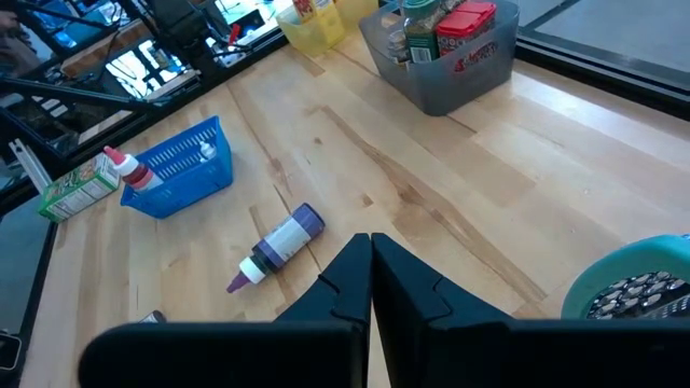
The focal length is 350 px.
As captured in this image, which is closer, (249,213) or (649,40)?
(249,213)

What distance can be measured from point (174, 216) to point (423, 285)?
505 mm

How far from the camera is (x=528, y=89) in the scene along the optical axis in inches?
16.34

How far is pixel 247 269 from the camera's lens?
0.351 m

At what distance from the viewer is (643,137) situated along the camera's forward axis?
324 mm

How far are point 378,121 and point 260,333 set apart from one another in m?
0.459

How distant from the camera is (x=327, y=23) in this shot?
0.647 meters

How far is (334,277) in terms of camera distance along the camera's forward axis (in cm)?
7.4

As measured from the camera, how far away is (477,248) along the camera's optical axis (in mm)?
311

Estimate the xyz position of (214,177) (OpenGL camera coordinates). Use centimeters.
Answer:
(-18.1, 2.4, -47.8)

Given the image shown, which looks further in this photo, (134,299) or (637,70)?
(134,299)

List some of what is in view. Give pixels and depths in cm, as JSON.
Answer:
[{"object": "grey bin", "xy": [453, 54], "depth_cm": 37.1}, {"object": "purple-capped bottle", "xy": [284, 243], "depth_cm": 35.6}]

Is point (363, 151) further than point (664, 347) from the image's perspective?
Yes

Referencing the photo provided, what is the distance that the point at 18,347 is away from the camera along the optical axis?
42.5cm

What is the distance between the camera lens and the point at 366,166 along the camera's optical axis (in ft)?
1.405

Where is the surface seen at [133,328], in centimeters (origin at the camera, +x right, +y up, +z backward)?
(-2.1, -1.3, -3.4)

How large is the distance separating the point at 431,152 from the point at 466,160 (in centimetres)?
4.2

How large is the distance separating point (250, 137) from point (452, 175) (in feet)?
1.104
